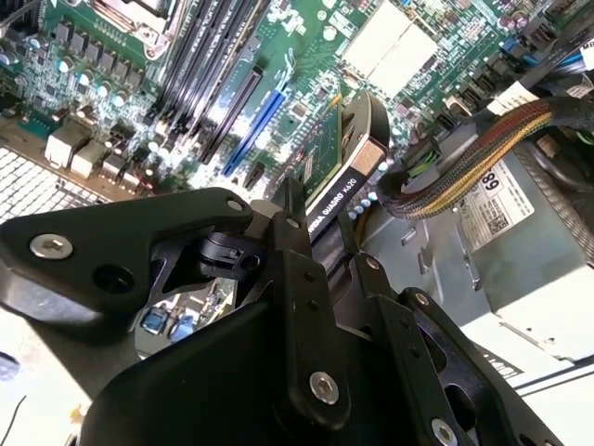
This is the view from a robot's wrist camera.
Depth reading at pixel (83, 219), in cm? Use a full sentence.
From the lens, pixel (83, 219) is about 7.5 cm away.
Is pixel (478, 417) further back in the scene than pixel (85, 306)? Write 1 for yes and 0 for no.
1
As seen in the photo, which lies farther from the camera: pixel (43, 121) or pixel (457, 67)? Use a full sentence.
Comparing pixel (457, 67) and pixel (43, 121), the more distant object is pixel (43, 121).
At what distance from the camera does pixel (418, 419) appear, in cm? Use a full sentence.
Along the camera's viewing axis, pixel (418, 419) is 6.6 cm out.
